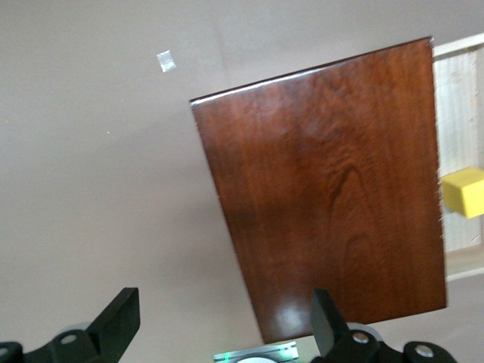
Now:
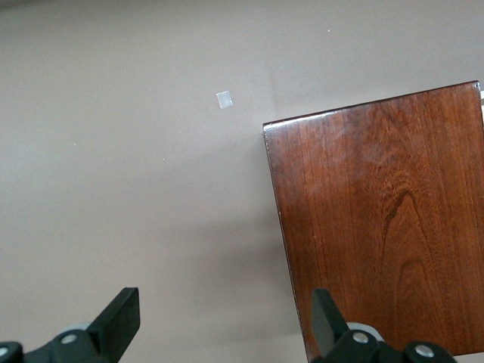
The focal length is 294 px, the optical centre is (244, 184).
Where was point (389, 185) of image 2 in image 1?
[333, 161]
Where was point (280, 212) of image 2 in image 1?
[219, 196]
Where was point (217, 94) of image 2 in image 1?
[158, 56]
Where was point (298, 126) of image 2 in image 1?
[229, 101]
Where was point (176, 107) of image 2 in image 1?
[114, 72]
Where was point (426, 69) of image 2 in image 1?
[392, 13]
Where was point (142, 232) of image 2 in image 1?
[98, 210]
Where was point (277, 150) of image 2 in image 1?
[208, 129]
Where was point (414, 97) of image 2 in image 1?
[359, 60]
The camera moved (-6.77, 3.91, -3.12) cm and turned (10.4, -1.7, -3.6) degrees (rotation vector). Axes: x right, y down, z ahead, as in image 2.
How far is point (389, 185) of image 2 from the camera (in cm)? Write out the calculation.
Same point in image 1: (333, 161)
Lens distortion: small
Without the rotation = (333, 161) rotated by (-10.4, 1.7, 3.6) degrees = (343, 221)
Disparity in x = 343 − 389 = -46 px
Pixels from centre = 343 − 244 = 99 px
Depth = (focal length × move right − pixels from centre × move ahead) / disparity = (294 × (-6.77) − 99 × (-3.12)) / (-46) = (-1990.38 − (-308.88)) / (-46) = -1681.5 / (-46) = 36.6 cm
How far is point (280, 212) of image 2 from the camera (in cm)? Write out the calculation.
Same point in image 1: (219, 196)
Lens distortion: small
Without the rotation = (219, 196) rotated by (-10.4, 1.7, 3.6) degrees = (225, 249)
Disparity in x = 225 − 280 = -55 px
Pixels from centre = 225 − 244 = -19 px
Depth = (focal length × move right − pixels from centre × move ahead) / disparity = (294 × (-6.77) − (-19) × (-3.12)) / (-55) = (-1990.38 − 59.28) / (-55) = -2049.66 / (-55) = 37.3 cm
